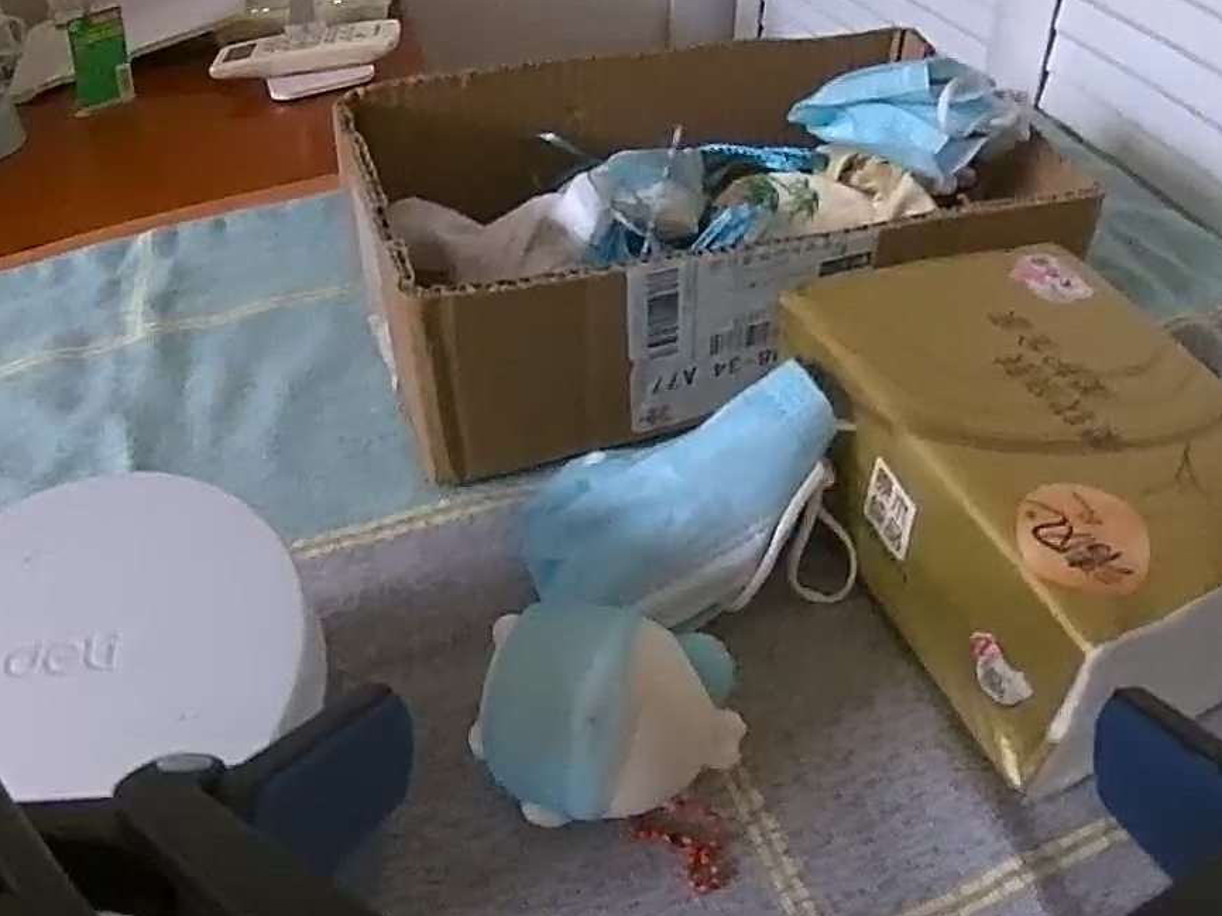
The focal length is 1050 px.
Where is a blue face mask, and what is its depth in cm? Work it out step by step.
Pixel: (676, 496)
Opposite edges: (520, 534), (828, 478)
Apparent span = sqrt((828 - 520)^2 + (534 - 478)^2) = 313 px
Real span ≈ 7.4 cm
Depth = focal length * real span / apparent span = 1050 * 7.4 / 313 = 24.8 cm
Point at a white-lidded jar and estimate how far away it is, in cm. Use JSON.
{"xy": [91, 630], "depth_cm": 16.2}
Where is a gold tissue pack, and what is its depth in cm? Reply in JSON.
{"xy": [1050, 489], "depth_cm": 21.9}
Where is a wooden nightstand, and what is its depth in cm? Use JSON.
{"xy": [62, 206], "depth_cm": 51.7}
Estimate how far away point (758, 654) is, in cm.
25.8
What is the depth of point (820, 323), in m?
0.263
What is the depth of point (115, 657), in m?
0.159
